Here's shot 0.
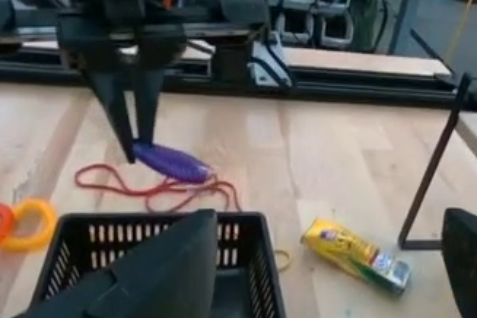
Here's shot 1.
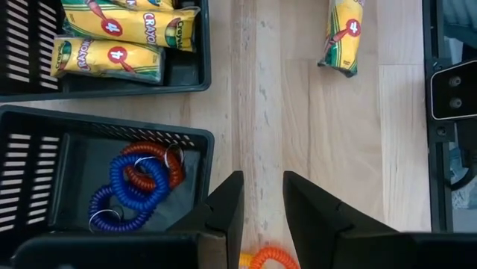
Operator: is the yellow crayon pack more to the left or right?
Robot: Left
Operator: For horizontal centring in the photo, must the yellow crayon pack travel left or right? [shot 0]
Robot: Left
